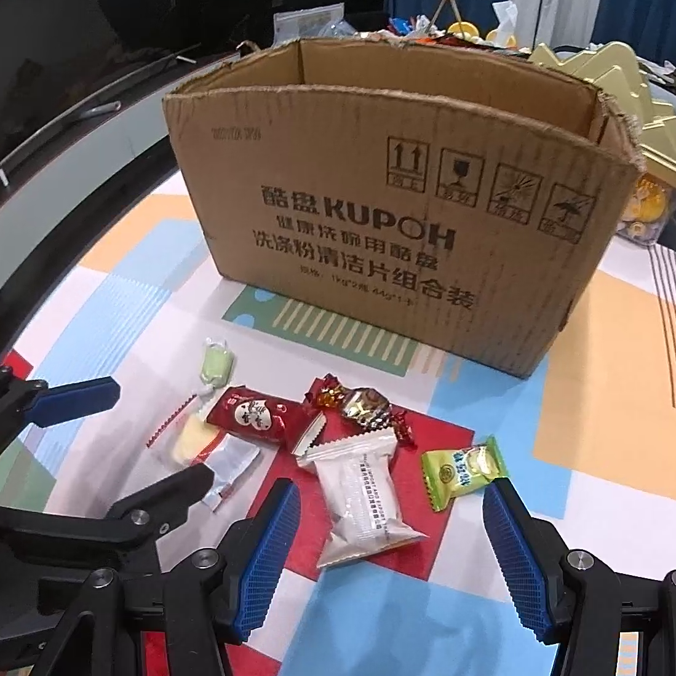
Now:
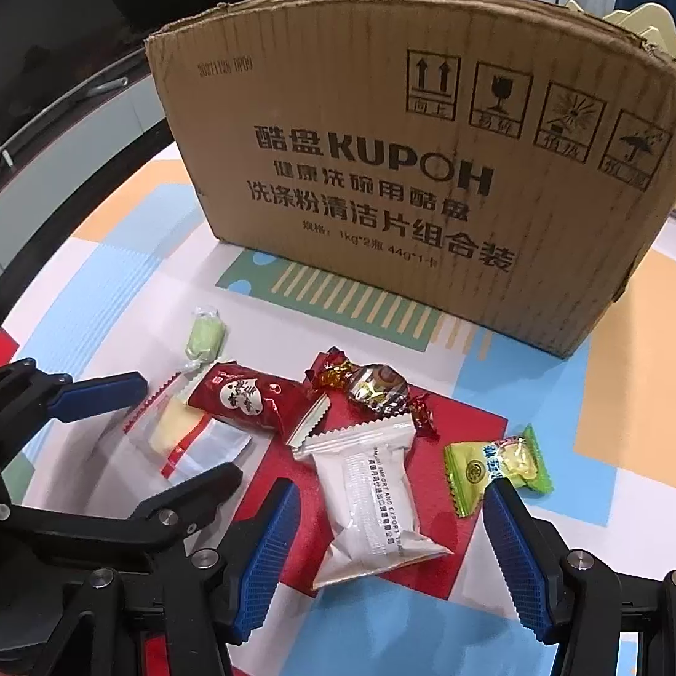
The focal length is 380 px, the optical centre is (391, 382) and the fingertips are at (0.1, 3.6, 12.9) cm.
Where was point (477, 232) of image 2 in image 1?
[444, 278]
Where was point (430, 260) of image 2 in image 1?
[408, 300]
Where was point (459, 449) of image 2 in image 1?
[433, 455]
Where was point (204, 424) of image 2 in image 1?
[220, 438]
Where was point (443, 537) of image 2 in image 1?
[422, 526]
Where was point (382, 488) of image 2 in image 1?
[370, 485]
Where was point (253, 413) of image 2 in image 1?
[262, 428]
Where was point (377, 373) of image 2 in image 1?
[365, 394]
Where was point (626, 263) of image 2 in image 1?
[566, 301]
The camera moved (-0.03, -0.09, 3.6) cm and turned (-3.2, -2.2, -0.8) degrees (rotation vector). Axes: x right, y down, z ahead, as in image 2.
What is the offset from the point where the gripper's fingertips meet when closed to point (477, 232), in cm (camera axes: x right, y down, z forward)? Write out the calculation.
Match in image 1: (444, 278)
Lens distortion: too large to triangulate
Depth by eye ≈ 13.7 cm
Right of the camera ≈ 3.3 cm
Down from the camera ≈ -5.8 cm
Offset = (right, down, depth) − fingertips = (3.3, -5.8, 13.7) − (0.1, 3.6, 12.9) = (3.2, -9.4, 0.8) cm
Is that point where the fingertips would close? no
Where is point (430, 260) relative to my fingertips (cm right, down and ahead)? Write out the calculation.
Match in image 1: (408, 300)
Lens distortion: too large to triangulate
Depth by eye ≈ 16.3 cm
Right of the camera ≈ 1.7 cm
Down from the camera ≈ -5.4 cm
Offset = (right, down, depth) − fingertips = (1.7, -5.4, 16.3) − (0.1, 3.6, 12.9) = (1.6, -9.0, 3.4) cm
Is that point where the fingertips would close? no
